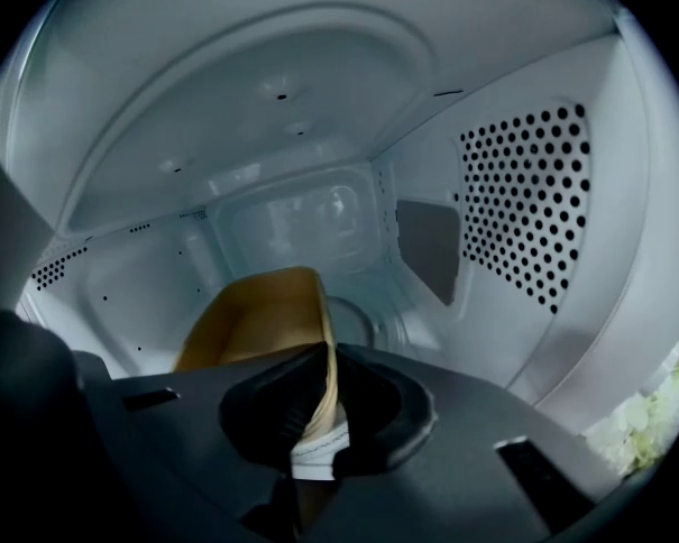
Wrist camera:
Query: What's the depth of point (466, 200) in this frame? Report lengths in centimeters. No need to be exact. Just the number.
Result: 7
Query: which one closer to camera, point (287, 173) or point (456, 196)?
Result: point (456, 196)
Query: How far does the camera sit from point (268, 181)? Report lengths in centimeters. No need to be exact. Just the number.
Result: 21
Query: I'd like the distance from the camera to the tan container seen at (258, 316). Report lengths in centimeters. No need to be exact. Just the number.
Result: 17
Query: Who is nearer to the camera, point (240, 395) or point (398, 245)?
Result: point (240, 395)
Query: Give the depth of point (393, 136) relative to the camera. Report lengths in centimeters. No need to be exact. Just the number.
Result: 13
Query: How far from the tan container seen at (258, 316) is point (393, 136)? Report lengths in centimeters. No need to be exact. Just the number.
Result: 23
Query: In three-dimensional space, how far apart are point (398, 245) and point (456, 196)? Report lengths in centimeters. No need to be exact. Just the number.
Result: 12
